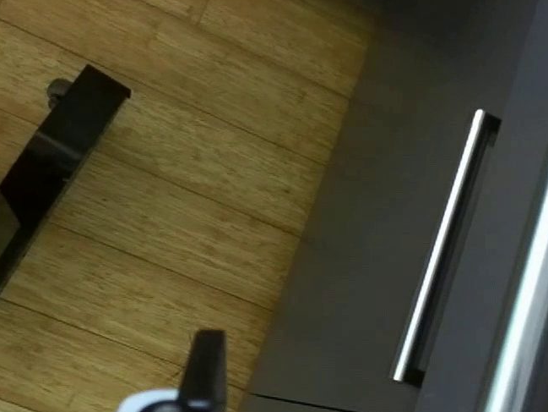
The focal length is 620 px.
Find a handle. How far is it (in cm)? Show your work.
Position in the image: (483, 123)
Endpoints: (395, 380), (488, 113)
Span in the image = √((488 - 395)² + (380 - 113)²) = 283 px
Real span ≈ 17.1 cm
Distance from the camera = focal length × real span / span in the image = 620 × 17.1 / 283 = 37.5 cm
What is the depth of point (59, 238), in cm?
96.3
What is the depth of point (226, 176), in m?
1.032
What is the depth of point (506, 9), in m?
0.476
